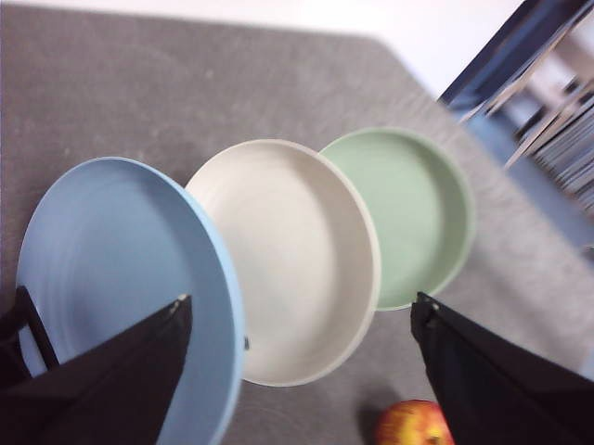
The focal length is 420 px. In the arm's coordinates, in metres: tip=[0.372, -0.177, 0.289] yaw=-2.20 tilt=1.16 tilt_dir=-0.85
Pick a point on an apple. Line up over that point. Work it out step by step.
Apple: pixel (413, 425)
Spot straight below the gripper: (198, 423)
Gap right in the image ≈ 0.204 m
Gap up in the image ≈ 0.048 m
Image right, in the arm's axes = (cos(yaw), sin(yaw)) = (cos(-2.20), sin(-2.20)) = (-0.589, -0.808)
Image up, in the arm's axes = (-sin(yaw), cos(yaw)) = (0.808, -0.589)
Move = gap right × image right + gap up × image up = 0.204 × (-0.589, -0.808) + 0.048 × (0.808, -0.589) = (-0.081, -0.193) m
New position = tip + move = (0.372, -0.177) + (-0.081, -0.193) = (0.291, -0.370) m
Length of the move = √((-0.081)² + (-0.193)²) = 0.209 m
Lined up already (within 0.02 m)? 0.209 ≥ 0.02, so no
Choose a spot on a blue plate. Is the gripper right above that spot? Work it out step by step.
Blue plate: pixel (112, 269)
Spot straight below the gripper: (198, 423)
Gap right in the image ≈ -0.066 m
Gap up in the image ≈ 0.108 m
Image right, in the arm's axes = (cos(yaw), sin(yaw)) = (cos(-2.20), sin(-2.20)) = (-0.589, -0.808)
Image up, in the arm's axes = (-sin(yaw), cos(yaw)) = (0.808, -0.589)
Move = gap right × image right + gap up × image up = -0.066 × (-0.589, -0.808) + 0.108 × (0.808, -0.589) = (0.126, -0.010) m
New position = tip + move = (0.372, -0.177) + (0.126, -0.010) = (0.498, -0.187) m
Length of the move = √(0.126² + (-0.010)²) = 0.126 m
Lined up (within 0.02 m)? 0.126 ≥ 0.02, so no
